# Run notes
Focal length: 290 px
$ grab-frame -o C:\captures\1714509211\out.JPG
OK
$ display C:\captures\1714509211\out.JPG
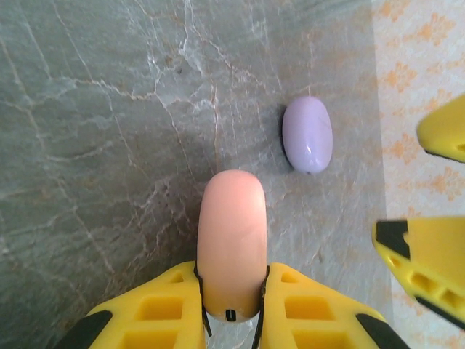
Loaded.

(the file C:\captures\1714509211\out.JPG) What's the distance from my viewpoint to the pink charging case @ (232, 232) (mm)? 76 mm
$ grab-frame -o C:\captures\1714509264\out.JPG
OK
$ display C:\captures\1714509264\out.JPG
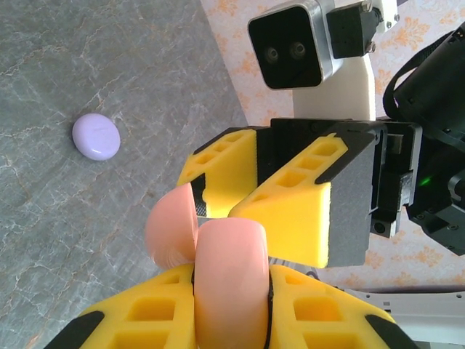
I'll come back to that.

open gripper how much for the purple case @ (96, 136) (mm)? 47 mm
